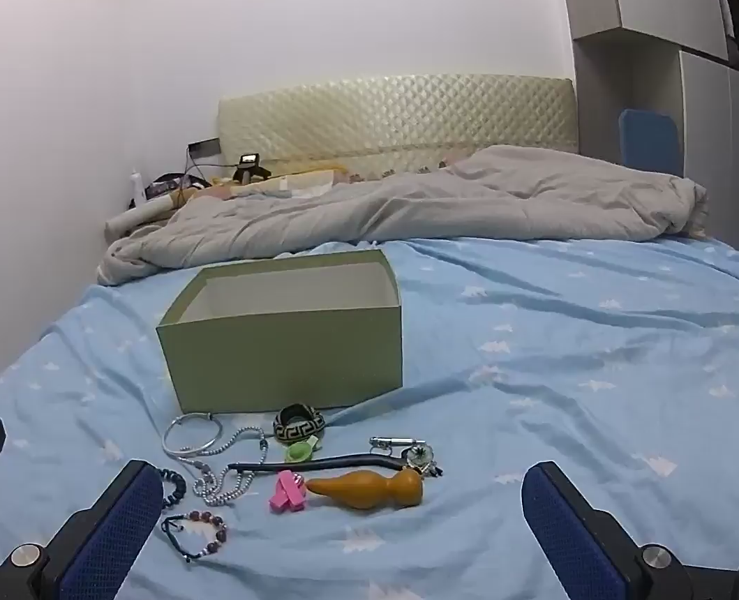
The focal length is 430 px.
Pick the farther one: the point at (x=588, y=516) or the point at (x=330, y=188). point at (x=330, y=188)
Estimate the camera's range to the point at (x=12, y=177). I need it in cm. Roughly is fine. 100
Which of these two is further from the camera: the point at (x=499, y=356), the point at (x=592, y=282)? point at (x=592, y=282)
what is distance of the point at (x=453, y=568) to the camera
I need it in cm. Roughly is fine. 23
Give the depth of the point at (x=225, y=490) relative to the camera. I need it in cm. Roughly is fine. 32
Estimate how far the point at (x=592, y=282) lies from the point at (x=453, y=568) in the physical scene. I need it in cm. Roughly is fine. 58
